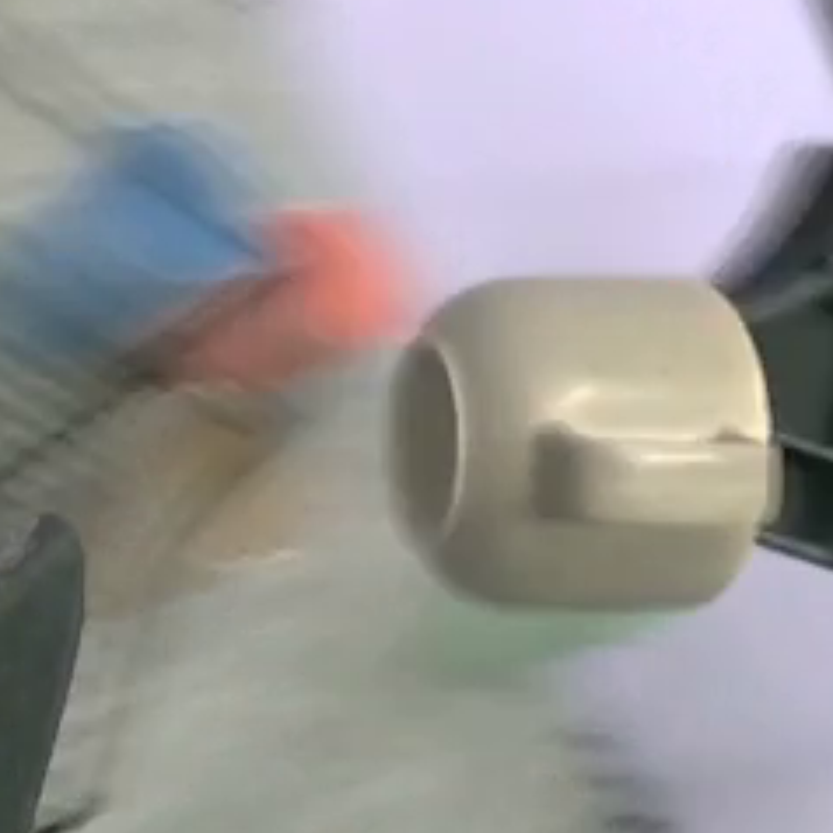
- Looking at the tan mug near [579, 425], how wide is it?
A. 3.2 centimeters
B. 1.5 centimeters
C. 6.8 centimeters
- C. 6.8 centimeters
